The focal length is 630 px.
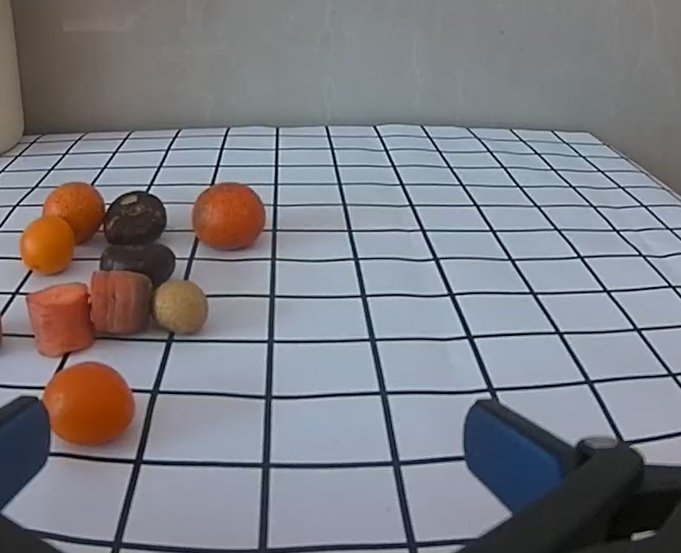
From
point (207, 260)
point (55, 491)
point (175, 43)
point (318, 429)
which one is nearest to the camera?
point (55, 491)

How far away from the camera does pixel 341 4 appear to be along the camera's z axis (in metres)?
0.565

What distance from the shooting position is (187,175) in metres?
0.480

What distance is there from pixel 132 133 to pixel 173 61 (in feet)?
0.269

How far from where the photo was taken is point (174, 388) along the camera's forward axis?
25.9cm

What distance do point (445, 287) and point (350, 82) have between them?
32.7 centimetres

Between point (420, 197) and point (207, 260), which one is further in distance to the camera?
point (420, 197)

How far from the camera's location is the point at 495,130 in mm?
624

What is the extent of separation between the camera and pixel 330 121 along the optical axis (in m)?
0.618

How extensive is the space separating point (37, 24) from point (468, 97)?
44.0 cm

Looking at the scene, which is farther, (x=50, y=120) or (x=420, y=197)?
(x=50, y=120)

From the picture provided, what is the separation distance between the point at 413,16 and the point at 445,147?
0.135 m

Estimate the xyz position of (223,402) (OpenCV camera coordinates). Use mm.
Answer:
(-47, 52, 253)

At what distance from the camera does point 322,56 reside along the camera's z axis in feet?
1.930

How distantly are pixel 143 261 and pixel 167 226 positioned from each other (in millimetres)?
91

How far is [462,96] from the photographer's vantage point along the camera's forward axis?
616 millimetres

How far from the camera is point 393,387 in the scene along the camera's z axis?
267 millimetres

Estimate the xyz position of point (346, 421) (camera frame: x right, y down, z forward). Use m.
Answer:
(0.003, 0.057, 0.247)

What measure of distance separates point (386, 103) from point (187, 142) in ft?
0.658

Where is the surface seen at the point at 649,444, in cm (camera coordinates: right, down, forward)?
(12.8, 6.9, 23.3)

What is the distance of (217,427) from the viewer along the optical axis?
24.0 centimetres

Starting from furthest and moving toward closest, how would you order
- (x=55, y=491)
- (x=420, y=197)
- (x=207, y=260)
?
(x=420, y=197) > (x=207, y=260) > (x=55, y=491)

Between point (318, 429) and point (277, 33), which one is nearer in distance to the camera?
point (318, 429)
